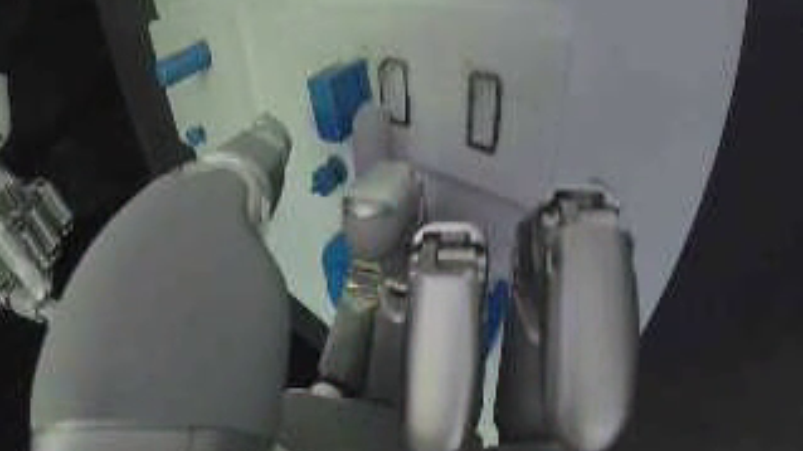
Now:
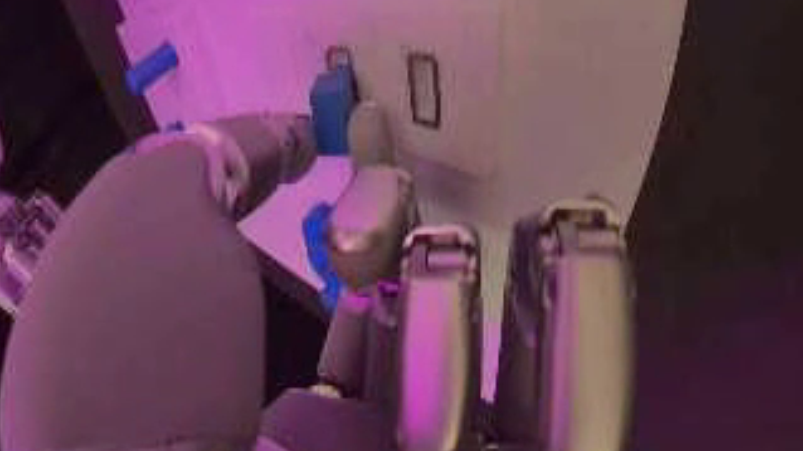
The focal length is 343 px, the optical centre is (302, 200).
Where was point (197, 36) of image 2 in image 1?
[235, 38]
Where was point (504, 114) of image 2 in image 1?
[562, 146]
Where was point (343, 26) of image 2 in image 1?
[401, 38]
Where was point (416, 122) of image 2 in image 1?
[470, 145]
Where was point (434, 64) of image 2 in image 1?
[497, 85]
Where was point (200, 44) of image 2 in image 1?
[237, 46]
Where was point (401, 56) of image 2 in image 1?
[463, 74]
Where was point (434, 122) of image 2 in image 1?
[489, 147]
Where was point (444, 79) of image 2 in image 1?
[505, 102]
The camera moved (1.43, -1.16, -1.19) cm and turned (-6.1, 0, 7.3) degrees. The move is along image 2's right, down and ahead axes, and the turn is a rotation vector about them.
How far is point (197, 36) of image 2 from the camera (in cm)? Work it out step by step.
Same point in image 1: (235, 38)
Lens distortion: too large to triangulate
Depth by eye ~ 20.0 cm
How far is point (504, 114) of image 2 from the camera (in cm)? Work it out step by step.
Same point in image 1: (562, 146)
Lens distortion: too large to triangulate
Depth by eye ~ 10.3 cm
